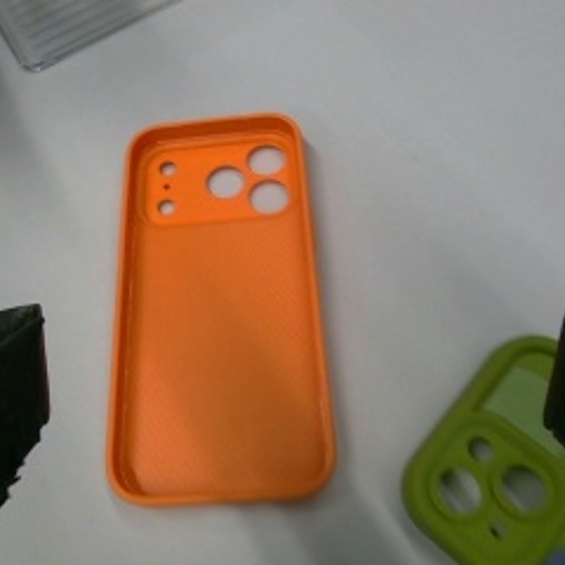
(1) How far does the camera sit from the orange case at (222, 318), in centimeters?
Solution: ~19.1 centimeters
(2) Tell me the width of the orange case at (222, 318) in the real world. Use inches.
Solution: ~2.9 inches
